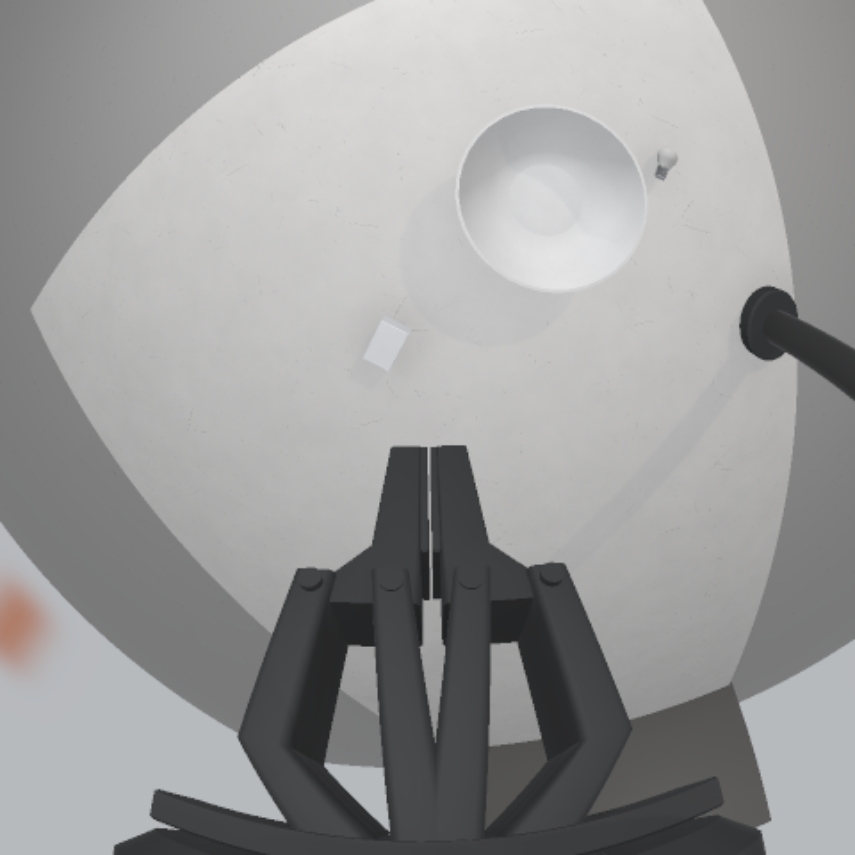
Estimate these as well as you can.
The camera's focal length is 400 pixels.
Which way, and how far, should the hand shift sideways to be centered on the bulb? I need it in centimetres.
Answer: Right by 23.2 centimetres
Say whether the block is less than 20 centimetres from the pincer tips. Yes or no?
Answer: No
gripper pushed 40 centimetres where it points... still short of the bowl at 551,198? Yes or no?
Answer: No
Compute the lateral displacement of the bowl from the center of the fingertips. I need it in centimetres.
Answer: Right by 12.0 centimetres
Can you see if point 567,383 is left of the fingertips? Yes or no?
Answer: No
